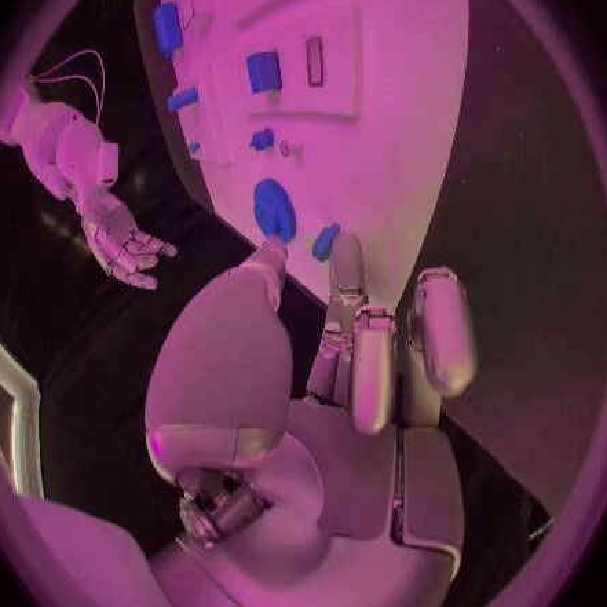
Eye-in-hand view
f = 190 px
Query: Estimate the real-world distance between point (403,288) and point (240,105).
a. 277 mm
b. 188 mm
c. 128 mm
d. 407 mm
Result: b
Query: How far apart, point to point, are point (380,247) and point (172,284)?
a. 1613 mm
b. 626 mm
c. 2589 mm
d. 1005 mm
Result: d
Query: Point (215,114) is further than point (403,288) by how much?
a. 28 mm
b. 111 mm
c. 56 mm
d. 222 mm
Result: a
